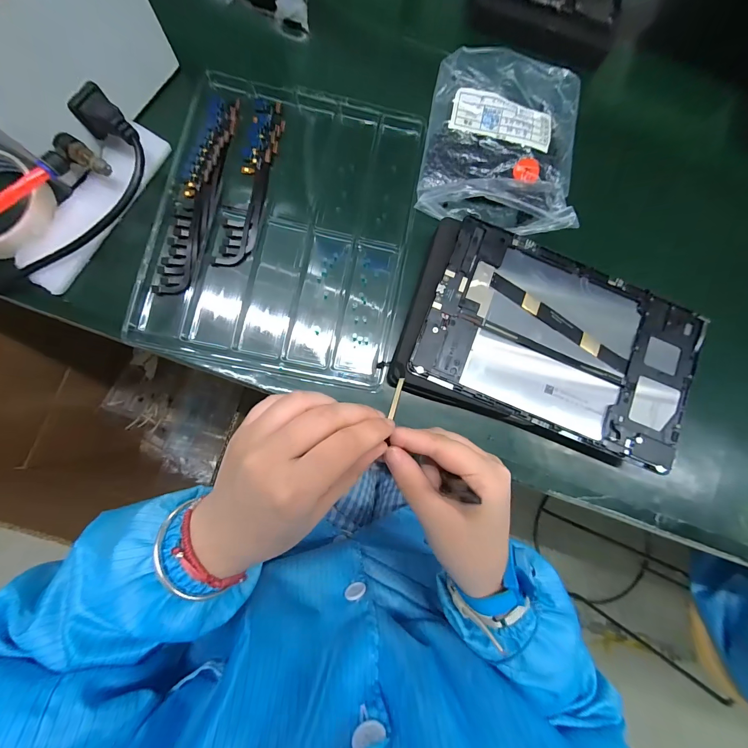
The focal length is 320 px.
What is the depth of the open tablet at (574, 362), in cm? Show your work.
Endpoints: (417, 292), (688, 390)
Actual span ≈ 24.7 cm
Span in pixels = √((688 - 417)² + (390 - 292)²) = 288 px
Distance from the camera = focal length × actual span / span in pixels = 320 × 24.7 / 288 = 27.4 cm
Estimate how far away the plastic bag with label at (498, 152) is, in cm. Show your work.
Endpoints: (500, 47), (500, 228)
Actual span ≈ 17.0 cm
Span in pixels = 228 - 47 = 181 px
Distance from the camera = focal length × actual span / span in pixels = 320 × 17.0 / 181 = 30.1 cm
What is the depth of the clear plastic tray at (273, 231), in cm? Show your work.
Endpoints: (311, 91), (252, 385)
Actual span ≈ 26.8 cm
Span in pixels = √((311 - 252)² + (385 - 91)²) = 300 px
Distance from the camera = focal length × actual span / span in pixels = 320 × 26.8 / 300 = 28.6 cm
